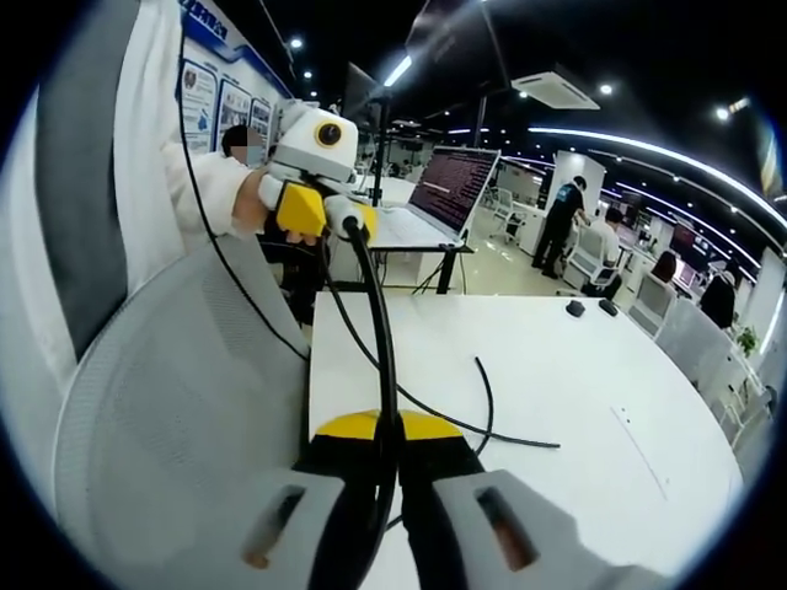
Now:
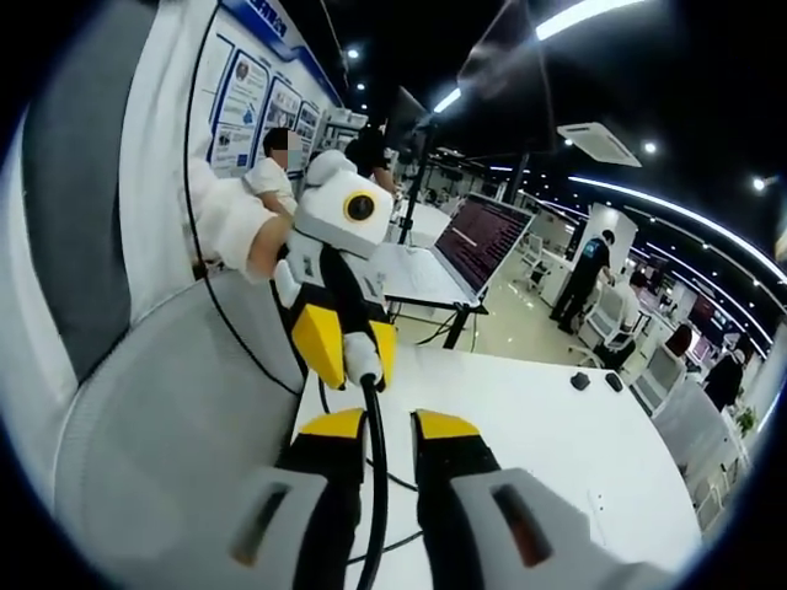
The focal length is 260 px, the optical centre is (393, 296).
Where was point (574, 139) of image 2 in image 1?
[529, 90]
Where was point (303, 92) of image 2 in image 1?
[252, 90]
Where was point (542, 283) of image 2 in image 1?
[519, 234]
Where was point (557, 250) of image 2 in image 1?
[528, 201]
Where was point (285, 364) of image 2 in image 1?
[287, 328]
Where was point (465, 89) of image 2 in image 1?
[415, 55]
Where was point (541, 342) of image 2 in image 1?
[528, 289]
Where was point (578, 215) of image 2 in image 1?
[544, 165]
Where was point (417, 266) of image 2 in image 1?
[396, 220]
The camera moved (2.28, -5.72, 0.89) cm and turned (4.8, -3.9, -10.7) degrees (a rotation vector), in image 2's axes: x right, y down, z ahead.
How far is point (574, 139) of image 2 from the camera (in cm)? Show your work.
Match in image 1: (529, 90)
Lens distortion: too large to triangulate
Depth ≈ 221.8 cm
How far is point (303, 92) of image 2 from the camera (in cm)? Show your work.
Match in image 1: (252, 90)
Lens distortion: too large to triangulate
Depth ≈ 229.0 cm
